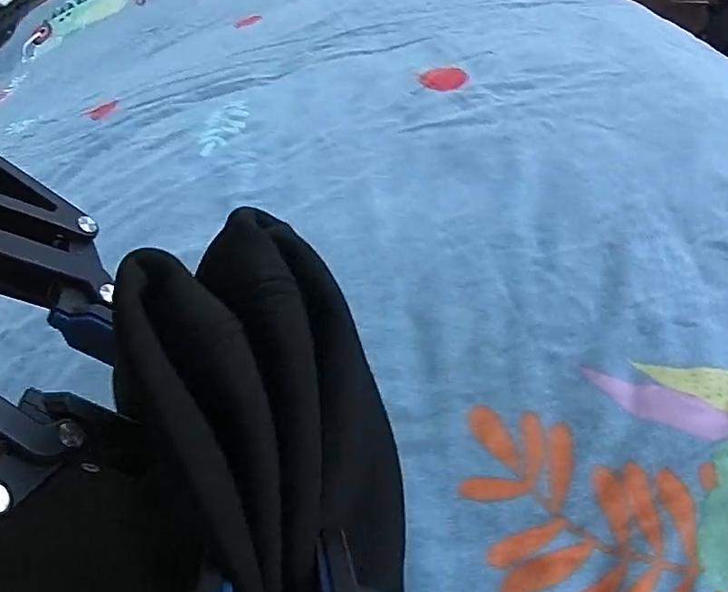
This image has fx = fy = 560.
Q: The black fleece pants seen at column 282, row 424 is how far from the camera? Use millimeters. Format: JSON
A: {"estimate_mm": 126}
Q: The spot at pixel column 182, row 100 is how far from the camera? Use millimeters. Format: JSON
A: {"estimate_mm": 577}
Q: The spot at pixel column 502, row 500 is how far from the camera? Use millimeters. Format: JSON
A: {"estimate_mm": 220}
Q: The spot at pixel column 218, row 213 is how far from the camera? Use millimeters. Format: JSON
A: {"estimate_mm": 394}
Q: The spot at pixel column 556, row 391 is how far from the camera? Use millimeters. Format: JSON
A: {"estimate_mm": 245}
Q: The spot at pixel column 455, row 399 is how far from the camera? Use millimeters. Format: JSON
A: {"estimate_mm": 255}
